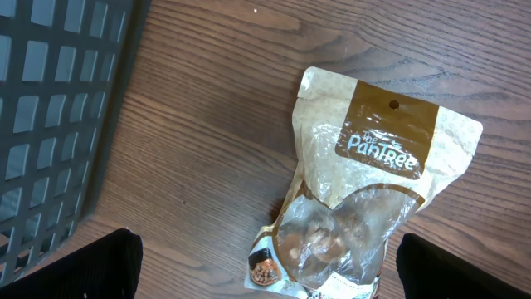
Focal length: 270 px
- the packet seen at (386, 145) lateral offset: Right: 0.095 m
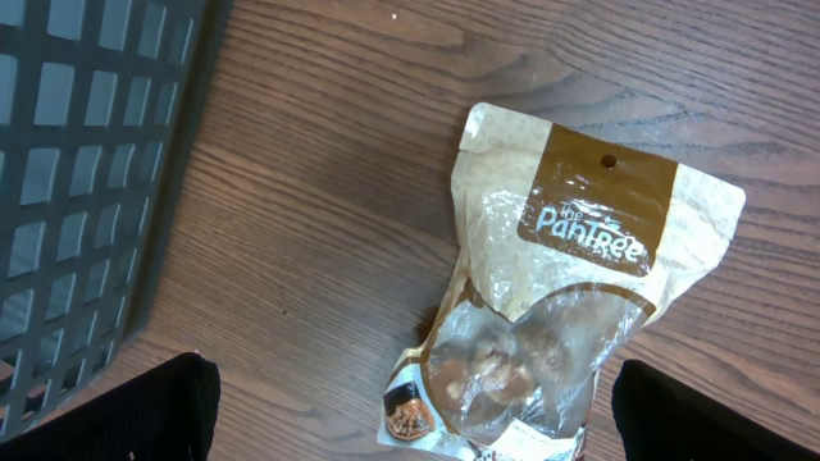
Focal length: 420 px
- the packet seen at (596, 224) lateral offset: Right: 0.095 m
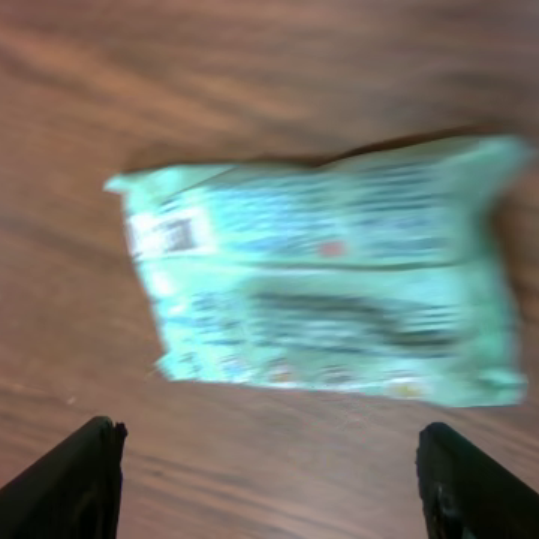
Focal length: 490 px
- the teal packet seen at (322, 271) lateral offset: Right: 0.012 m
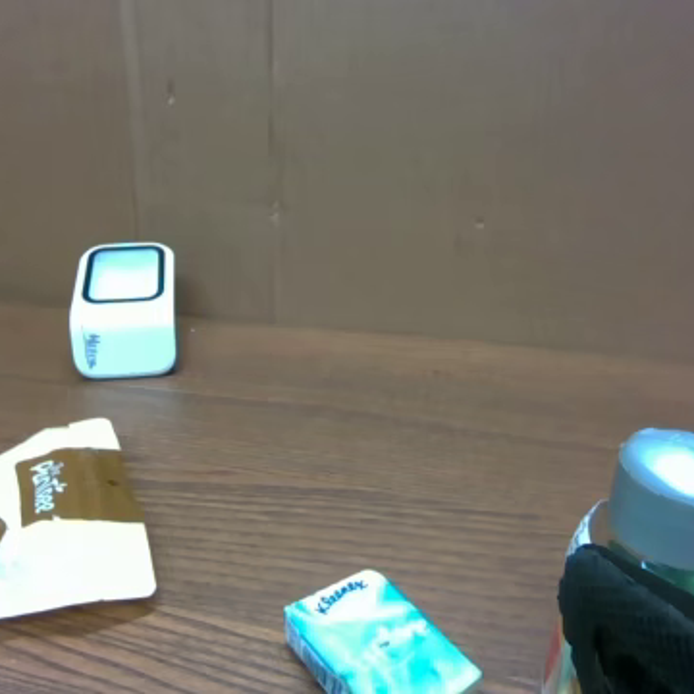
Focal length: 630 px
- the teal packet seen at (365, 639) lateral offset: Right: 0.044 m
